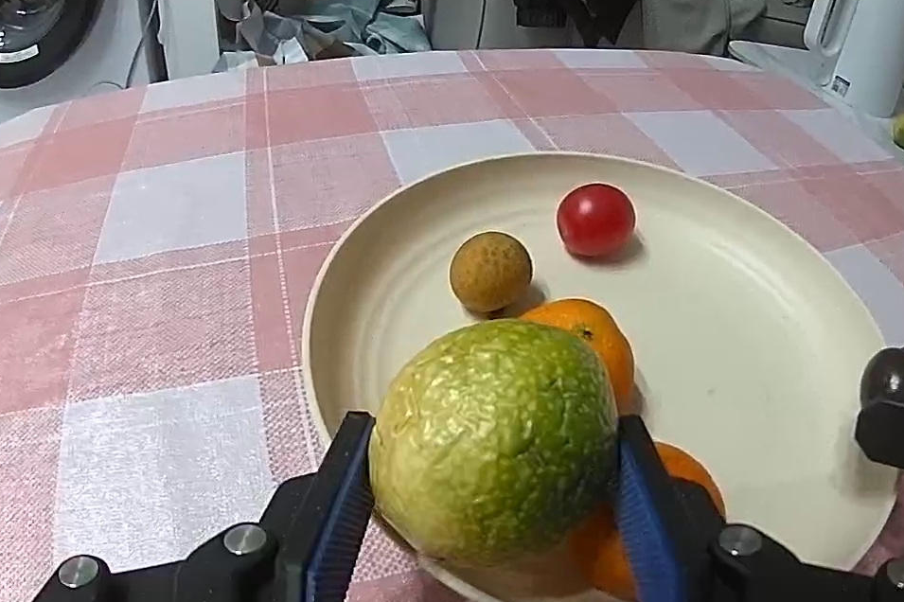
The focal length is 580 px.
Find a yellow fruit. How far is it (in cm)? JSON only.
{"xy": [489, 266], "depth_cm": 18.7}
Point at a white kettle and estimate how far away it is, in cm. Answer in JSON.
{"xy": [868, 5], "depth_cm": 60.9}
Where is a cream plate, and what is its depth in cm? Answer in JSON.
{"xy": [753, 343], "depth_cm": 20.2}
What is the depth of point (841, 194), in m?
0.308
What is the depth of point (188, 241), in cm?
22.0
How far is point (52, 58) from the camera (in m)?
0.853
